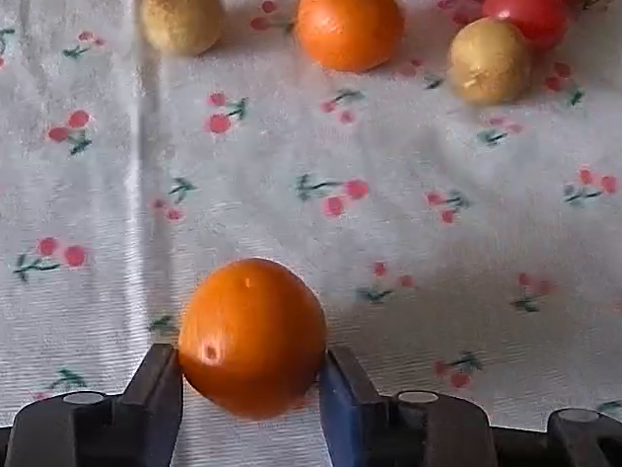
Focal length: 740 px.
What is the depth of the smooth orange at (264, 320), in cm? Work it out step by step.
True size: about 3.0 cm
Opposite edges: (215, 403), (293, 272)
Apparent size = sqrt((293 - 215)^2 + (403 - 272)^2) = 152 px
Depth = focal length * true size / apparent size = 740 * 3.0 / 152 = 14.6 cm
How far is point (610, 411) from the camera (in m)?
0.173
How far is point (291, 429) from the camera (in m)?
0.171
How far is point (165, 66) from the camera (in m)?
0.231
